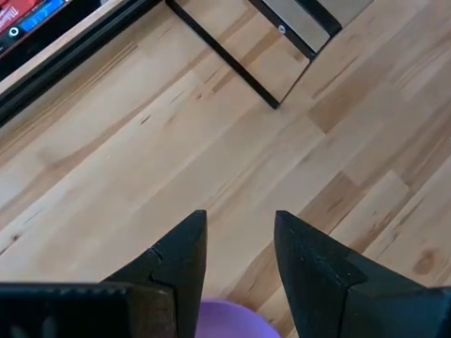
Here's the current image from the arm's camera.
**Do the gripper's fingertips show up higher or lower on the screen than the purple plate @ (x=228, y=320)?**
higher

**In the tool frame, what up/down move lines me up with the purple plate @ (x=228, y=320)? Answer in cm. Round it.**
21 down

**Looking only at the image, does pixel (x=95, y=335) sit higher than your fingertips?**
no

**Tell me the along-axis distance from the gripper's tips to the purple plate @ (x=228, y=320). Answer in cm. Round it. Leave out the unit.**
16

